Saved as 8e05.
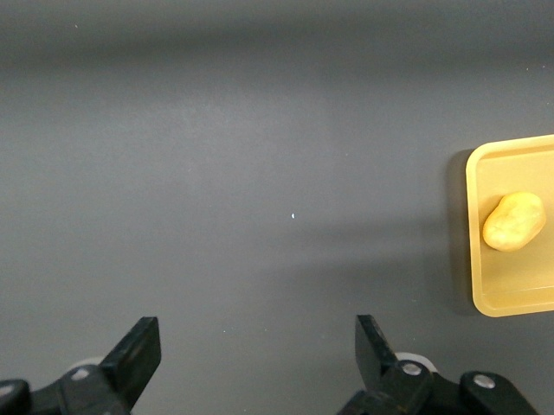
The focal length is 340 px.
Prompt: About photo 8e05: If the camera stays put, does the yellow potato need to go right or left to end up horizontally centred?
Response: left

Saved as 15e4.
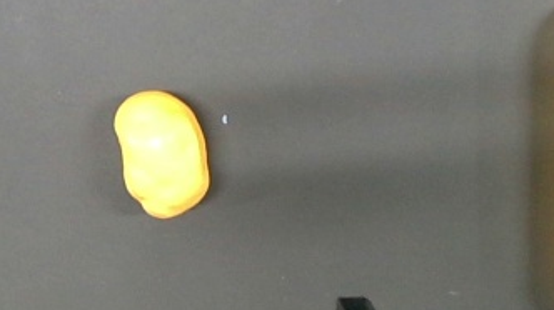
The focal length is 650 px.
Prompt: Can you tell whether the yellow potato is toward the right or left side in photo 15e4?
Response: left

